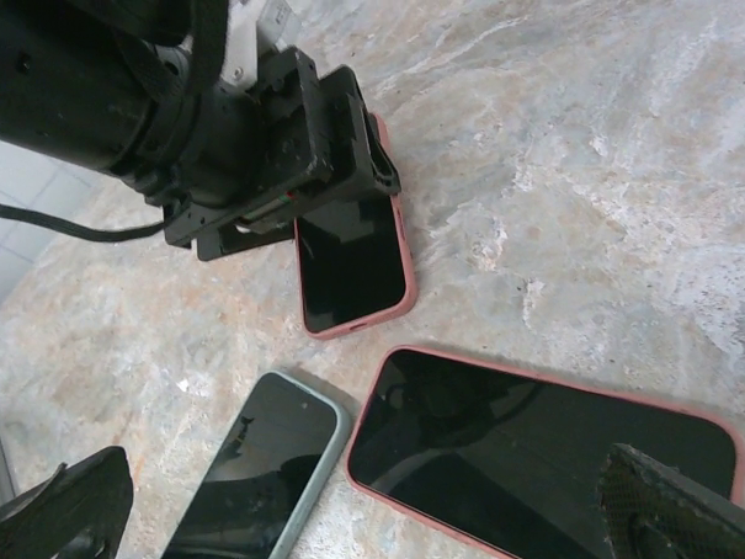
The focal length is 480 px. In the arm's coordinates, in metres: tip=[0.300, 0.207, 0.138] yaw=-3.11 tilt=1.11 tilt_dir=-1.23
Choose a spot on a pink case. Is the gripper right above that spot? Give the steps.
Pink case: pixel (684, 409)
Spot straight below the gripper: (530, 532)
Error right in the picture ~ 0.061 m
Error up in the picture ~ 0.038 m
Picture right, in the arm's axes = (cos(yaw), sin(yaw)) = (cos(-3.11), sin(-3.11)) = (-1.000, -0.032)
Picture up, in the arm's axes = (-sin(yaw), cos(yaw)) = (0.032, -1.000)
Move = error right * picture right + error up * picture up = 0.061 * (-1.000, -0.032) + 0.038 * (0.032, -1.000) = (-0.060, -0.040) m
New position = tip + move = (0.300, 0.207) + (-0.060, -0.040) = (0.240, 0.167) m
Length of the move = sqrt((-0.060)**2 + (-0.040)**2) = 0.072 m
Lined up (within 0.02 m)? 0.072 >= 0.02, so no
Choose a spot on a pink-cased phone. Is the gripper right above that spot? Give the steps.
Pink-cased phone: pixel (409, 298)
Spot straight below the gripper: (530, 532)
Error right in the picture ~ -0.044 m
Error up in the picture ~ 0.117 m
Picture right, in the arm's axes = (cos(yaw), sin(yaw)) = (cos(-3.11), sin(-3.11)) = (-1.000, -0.032)
Picture up, in the arm's axes = (-sin(yaw), cos(yaw)) = (0.032, -1.000)
Move = error right * picture right + error up * picture up = -0.044 * (-1.000, -0.032) + 0.117 * (0.032, -1.000) = (0.048, -0.116) m
New position = tip + move = (0.300, 0.207) + (0.048, -0.116) = (0.348, 0.091) m
Length of the move = sqrt(0.048**2 + (-0.116)**2) = 0.126 m
Lined up (within 0.02 m)? 0.126 >= 0.02, so no
